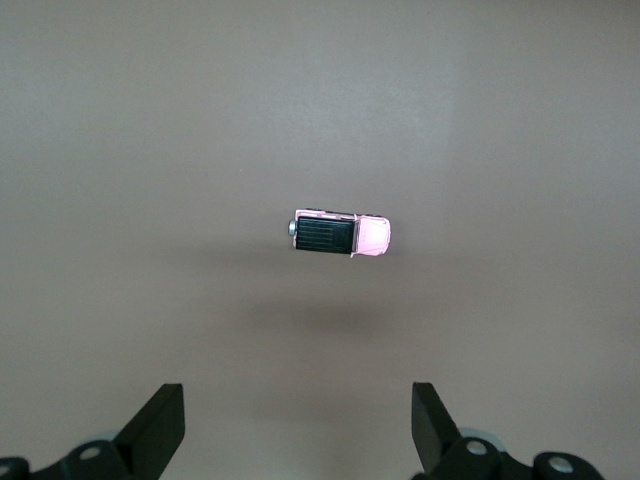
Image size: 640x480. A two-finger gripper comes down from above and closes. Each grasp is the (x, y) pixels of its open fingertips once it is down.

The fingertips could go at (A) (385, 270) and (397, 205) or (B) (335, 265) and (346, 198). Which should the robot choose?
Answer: B

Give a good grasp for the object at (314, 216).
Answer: [[337, 258], [342, 205]]

